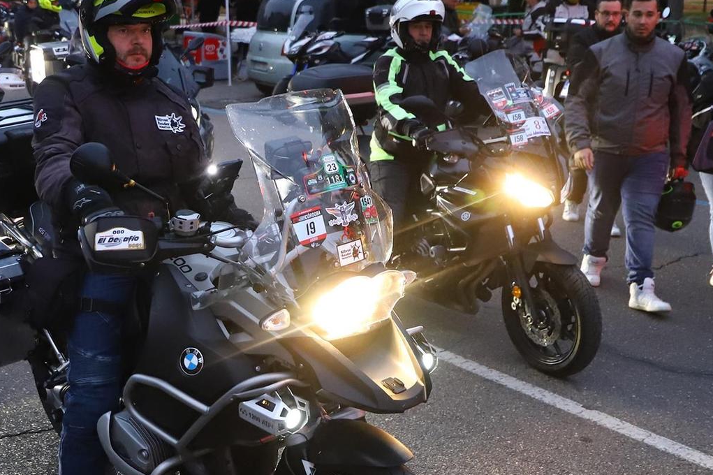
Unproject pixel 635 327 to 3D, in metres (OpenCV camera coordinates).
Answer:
(1.65, 0.54, 6.13)

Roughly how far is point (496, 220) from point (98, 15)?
267 cm

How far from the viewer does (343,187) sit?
290 centimetres

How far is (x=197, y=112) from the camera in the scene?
5.17m

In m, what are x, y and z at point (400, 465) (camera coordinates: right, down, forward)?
(0.12, 0.63, 2.74)

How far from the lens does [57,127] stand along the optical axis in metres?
3.12

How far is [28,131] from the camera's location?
162 inches

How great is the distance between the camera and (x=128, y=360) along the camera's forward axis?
3.26 meters

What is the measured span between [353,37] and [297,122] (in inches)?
515

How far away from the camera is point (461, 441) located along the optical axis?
4541mm

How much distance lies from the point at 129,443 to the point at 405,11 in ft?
11.4

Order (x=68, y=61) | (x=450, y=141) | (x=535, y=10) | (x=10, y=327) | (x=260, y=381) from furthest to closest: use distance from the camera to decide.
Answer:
1. (x=535, y=10)
2. (x=68, y=61)
3. (x=450, y=141)
4. (x=10, y=327)
5. (x=260, y=381)

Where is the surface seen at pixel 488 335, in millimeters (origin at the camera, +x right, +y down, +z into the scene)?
(774, 588, 5977)

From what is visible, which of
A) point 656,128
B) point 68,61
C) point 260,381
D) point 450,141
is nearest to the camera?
point 260,381

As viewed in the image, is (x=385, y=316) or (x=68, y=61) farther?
(x=68, y=61)

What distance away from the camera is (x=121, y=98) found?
3.24m

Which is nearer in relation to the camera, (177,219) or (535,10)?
(177,219)

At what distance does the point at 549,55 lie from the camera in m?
16.4

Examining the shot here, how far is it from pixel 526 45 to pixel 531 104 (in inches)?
82.4

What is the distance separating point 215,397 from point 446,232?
2.75 metres

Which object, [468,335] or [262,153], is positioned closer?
[262,153]

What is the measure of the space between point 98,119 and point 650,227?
13.6 feet

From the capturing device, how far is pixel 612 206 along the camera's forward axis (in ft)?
21.4
